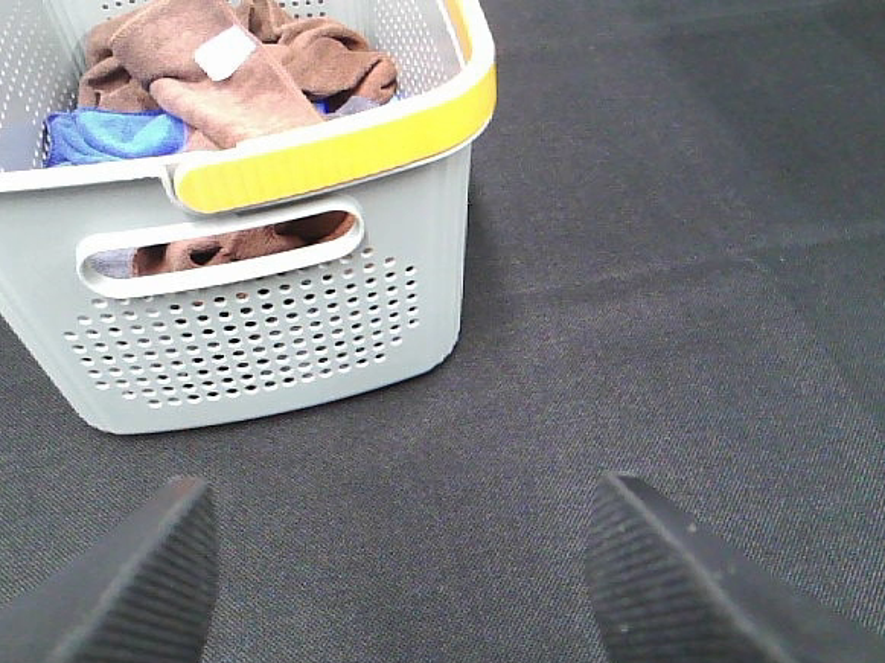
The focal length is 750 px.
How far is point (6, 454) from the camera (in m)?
0.424
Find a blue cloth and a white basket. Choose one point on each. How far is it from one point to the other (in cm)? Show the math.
Blue cloth: at (86, 136), depth ≈ 47.8 cm
White basket: at (349, 316), depth ≈ 37.3 cm
Difference in the image plane ≈ 20.8 cm
Depth difference = 47.8 - 37.3 = 10.5 cm
Total distance = √(difference in the image plane² + depth difference²) = √(20.8² + 10.5²) = 23.3 cm
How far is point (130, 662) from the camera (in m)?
0.086
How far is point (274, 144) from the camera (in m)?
0.277
